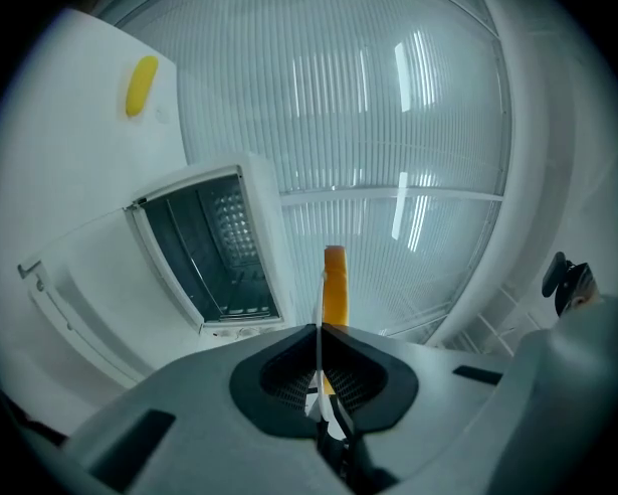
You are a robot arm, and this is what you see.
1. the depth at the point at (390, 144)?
Approximately 40.5 cm.
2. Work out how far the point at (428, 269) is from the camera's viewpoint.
Maybe 71.5 cm.
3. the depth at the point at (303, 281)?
That's 65.6 cm.
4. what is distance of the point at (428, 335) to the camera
About 127.9 cm.
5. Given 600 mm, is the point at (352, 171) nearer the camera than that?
yes
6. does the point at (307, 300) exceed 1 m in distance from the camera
no
